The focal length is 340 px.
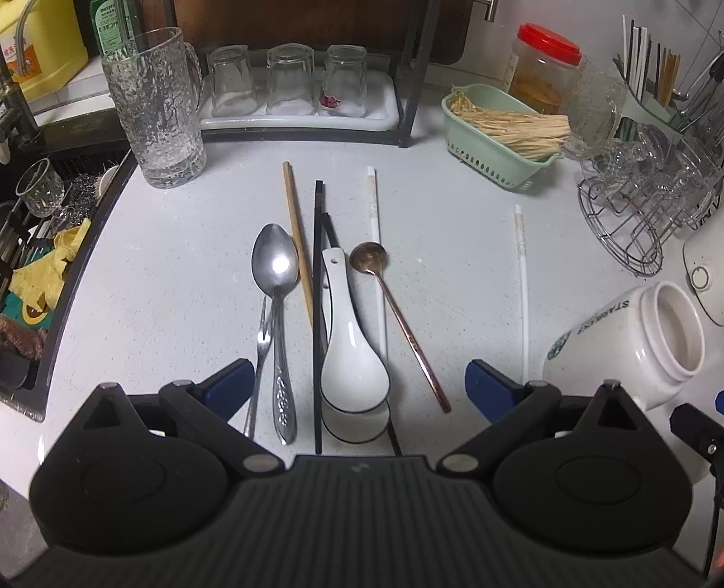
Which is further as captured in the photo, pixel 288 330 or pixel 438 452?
pixel 288 330

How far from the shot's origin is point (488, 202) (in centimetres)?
34.4

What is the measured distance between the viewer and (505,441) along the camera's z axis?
6.6 centimetres

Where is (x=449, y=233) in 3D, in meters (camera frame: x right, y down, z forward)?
(0.085, -0.049, 0.316)

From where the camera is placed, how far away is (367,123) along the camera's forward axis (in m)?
0.35

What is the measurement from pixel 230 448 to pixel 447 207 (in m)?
0.32

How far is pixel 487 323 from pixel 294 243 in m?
0.18

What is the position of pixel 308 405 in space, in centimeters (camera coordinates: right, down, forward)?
(-3.6, 8.5, 22.5)

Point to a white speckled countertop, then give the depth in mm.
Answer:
(181, 290), 257 mm

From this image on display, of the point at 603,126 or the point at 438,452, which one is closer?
the point at 438,452

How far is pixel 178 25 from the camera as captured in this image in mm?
267

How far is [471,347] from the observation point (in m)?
0.26

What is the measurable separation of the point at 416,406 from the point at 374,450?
0.146ft

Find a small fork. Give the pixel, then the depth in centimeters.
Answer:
[261,353], 24.0 centimeters

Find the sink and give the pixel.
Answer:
(27, 253)

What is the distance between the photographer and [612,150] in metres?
0.31

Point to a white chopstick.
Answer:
(373, 213)

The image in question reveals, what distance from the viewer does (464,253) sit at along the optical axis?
0.31m

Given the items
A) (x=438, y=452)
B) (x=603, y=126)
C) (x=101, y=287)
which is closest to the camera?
(x=438, y=452)

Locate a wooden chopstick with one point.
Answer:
[297, 235]

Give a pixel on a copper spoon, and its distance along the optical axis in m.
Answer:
(385, 294), 0.272 m

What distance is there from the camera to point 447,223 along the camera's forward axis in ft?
1.05

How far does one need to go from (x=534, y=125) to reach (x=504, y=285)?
190 mm
